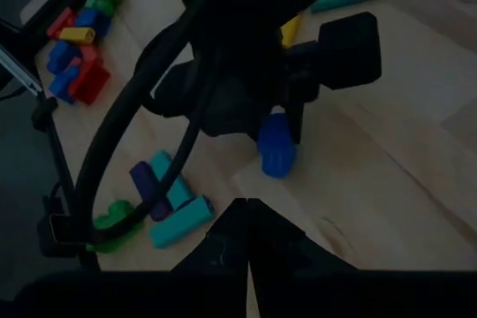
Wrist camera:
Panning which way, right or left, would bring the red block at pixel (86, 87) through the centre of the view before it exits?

left

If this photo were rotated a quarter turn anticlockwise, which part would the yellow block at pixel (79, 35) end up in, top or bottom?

bottom

